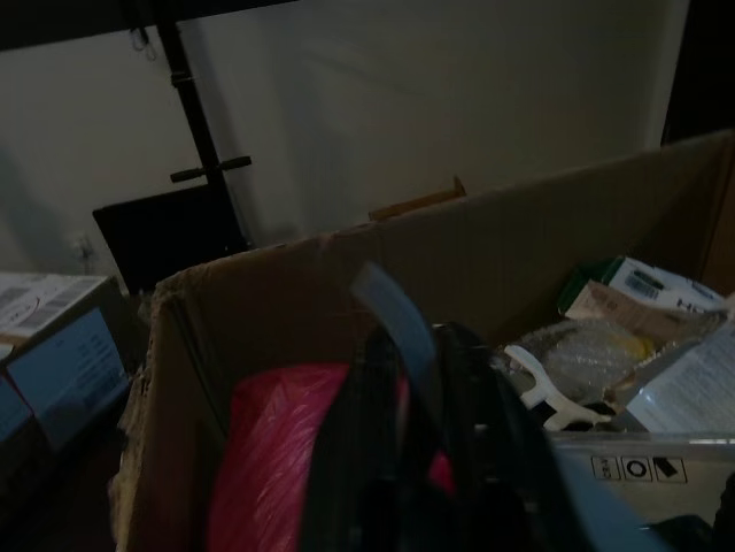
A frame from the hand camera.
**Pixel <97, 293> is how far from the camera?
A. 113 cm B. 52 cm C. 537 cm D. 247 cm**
B. 52 cm

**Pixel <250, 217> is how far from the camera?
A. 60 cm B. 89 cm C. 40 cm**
B. 89 cm

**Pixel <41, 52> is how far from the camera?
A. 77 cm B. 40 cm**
A. 77 cm

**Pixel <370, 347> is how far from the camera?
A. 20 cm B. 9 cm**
B. 9 cm

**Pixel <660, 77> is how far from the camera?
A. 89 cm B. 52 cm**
A. 89 cm

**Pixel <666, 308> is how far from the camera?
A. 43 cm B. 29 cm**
B. 29 cm

